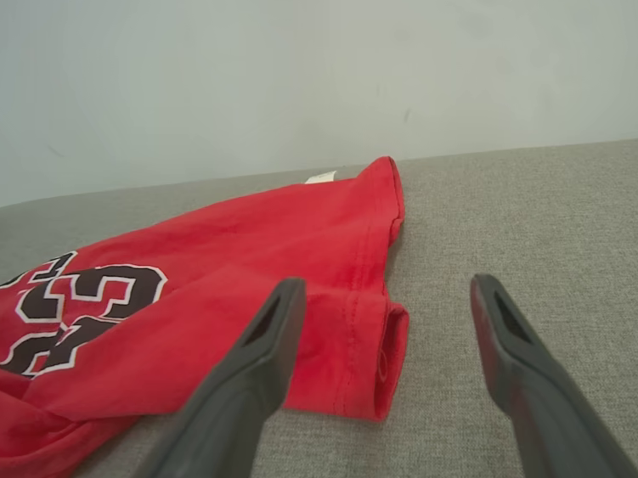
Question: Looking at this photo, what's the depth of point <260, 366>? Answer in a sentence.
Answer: In this image, the depth of point <260, 366> is roughly 3.3 inches.

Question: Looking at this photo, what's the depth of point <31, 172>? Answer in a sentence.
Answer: In this image, the depth of point <31, 172> is roughly 29.4 inches.

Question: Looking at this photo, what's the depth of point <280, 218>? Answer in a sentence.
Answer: In this image, the depth of point <280, 218> is roughly 11.9 inches.

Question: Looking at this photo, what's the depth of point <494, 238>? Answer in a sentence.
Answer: In this image, the depth of point <494, 238> is roughly 9.3 inches.

